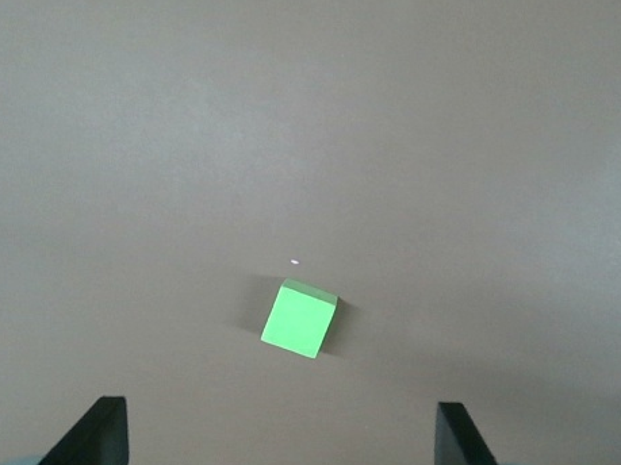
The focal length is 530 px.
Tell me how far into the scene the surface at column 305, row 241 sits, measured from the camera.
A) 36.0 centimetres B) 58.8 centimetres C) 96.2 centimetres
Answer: B
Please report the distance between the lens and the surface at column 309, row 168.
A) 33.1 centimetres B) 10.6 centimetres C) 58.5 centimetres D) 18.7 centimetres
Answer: C
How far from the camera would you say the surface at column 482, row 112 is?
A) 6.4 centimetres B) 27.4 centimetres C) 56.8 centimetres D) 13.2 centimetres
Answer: C
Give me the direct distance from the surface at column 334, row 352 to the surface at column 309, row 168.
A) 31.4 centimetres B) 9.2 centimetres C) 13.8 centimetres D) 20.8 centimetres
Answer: D
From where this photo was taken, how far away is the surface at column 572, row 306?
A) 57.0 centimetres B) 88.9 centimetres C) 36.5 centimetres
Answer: A
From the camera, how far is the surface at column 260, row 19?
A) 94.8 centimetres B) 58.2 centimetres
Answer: B
